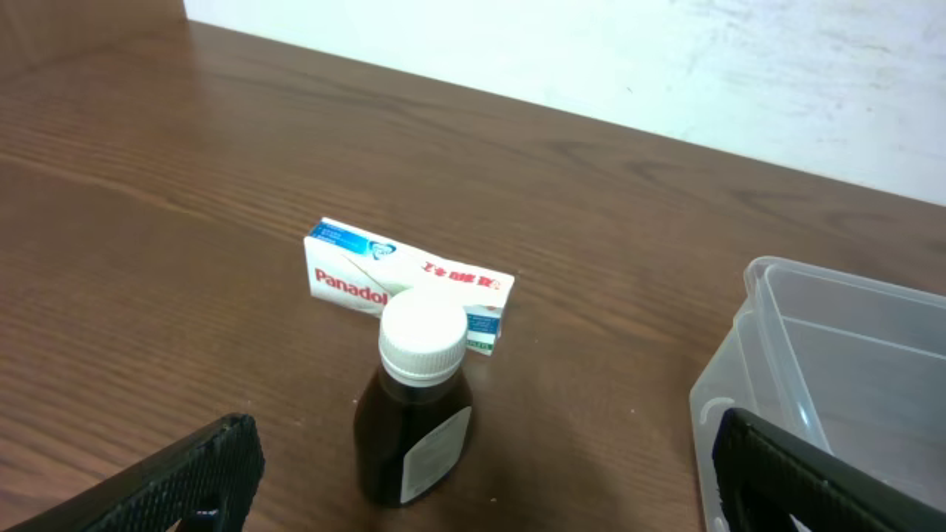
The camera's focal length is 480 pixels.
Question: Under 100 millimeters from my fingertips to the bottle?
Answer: Yes

